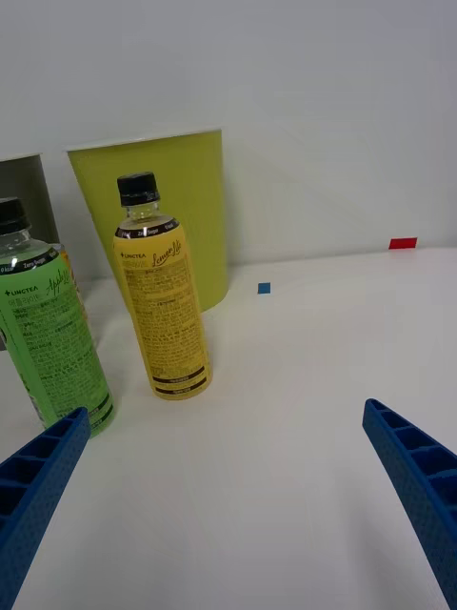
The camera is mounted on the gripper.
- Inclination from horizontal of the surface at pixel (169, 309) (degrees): 88
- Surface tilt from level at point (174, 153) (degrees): 78
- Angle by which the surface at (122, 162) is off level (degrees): 81
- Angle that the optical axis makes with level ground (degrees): 27
